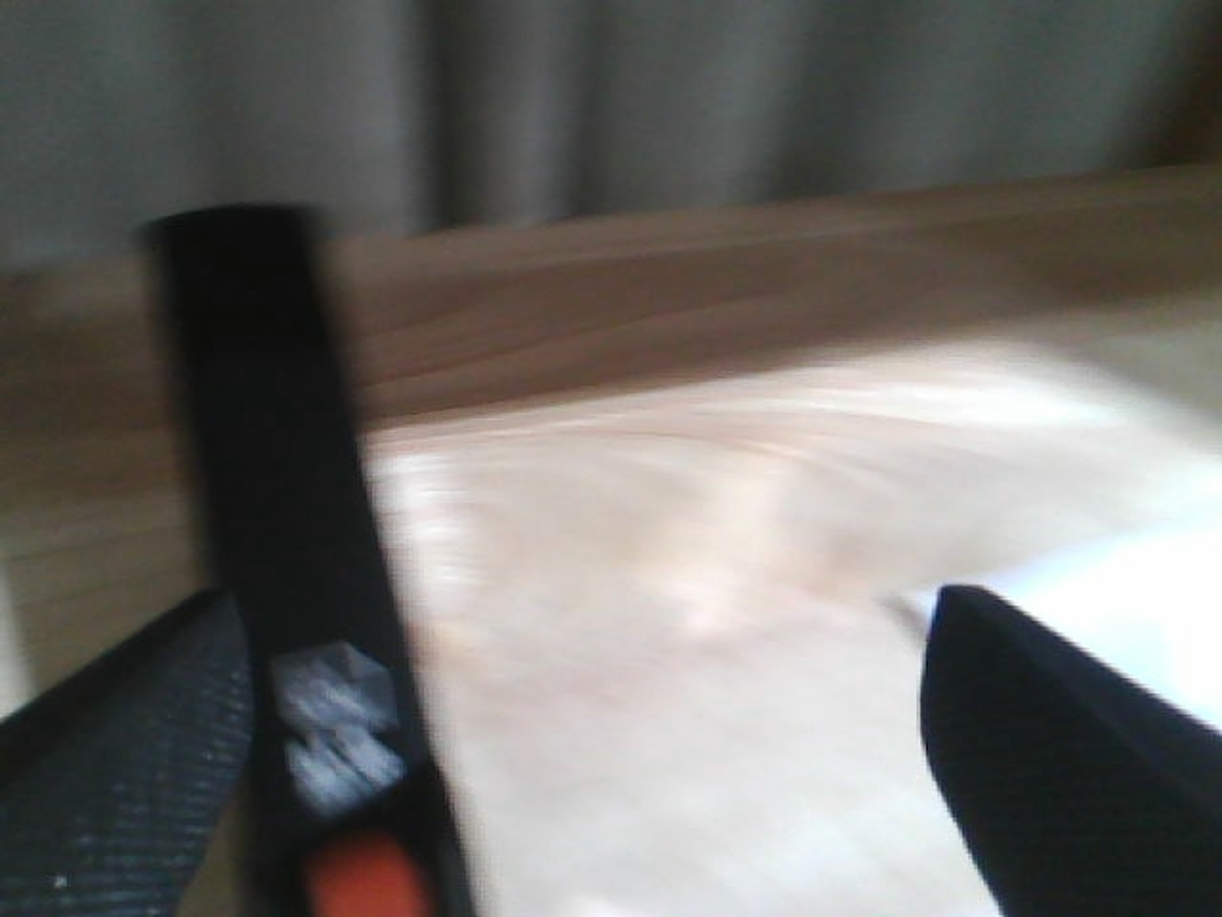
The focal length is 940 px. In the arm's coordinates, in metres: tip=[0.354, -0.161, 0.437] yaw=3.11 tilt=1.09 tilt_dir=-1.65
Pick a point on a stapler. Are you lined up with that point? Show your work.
Stapler: pixel (268, 533)
Going straight down, the gripper lands at: (533, 880)
Offset right in the image ≈ -0.055 m
Offset up in the image ≈ 0.043 m
Image right, in the arm's axes = (cos(yaw), sin(yaw)) = (cos(3.11), sin(3.11)) = (-1.000, 0.032)
Image up, in the arm's axes = (-sin(yaw), cos(yaw)) = (-0.032, -1.000)
Move = offset right × image right + offset up × image up = -0.055 × (-1.000, 0.032) + 0.043 × (-0.032, -1.000) = (0.054, -0.045) m
Target = tip + move = (0.354, -0.161) + (0.054, -0.045) = (0.408, -0.206) m
Distance to move = √(0.054² + (-0.045)²) = 0.070 m
Lined up (within 0.02 m)? 0.070 ≥ 0.02, so no
